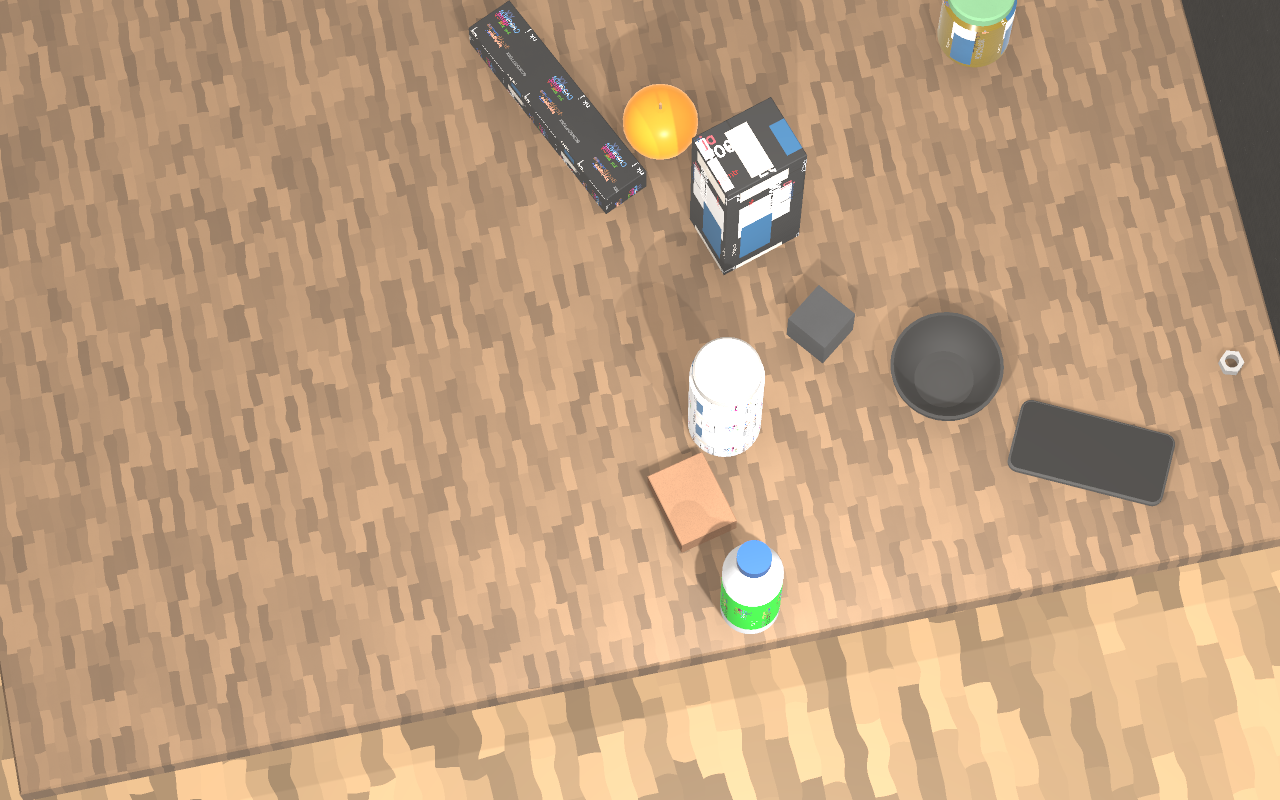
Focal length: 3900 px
Give me the depth of the bowl at (946, 366).
A. 3.5 m
B. 2.2 m
A

Find the distance between point (616, 157) and the camera.
A. 1.8 m
B. 3.5 m
B

Depth of point (682, 485) from the viewer?
A. 3.5 m
B. 1.7 m
A

Estimate how far from the lens the block at (820, 324) is.
A. 3.5 m
B. 6.5 m
A

Estimate the distance between the camera and the box at (747, 185).
A. 1.6 m
B. 3.4 m
C. 0.7 m
B

Depth estimate for the bottle at (751, 587), please.
A. 6.2 m
B. 3.3 m
B

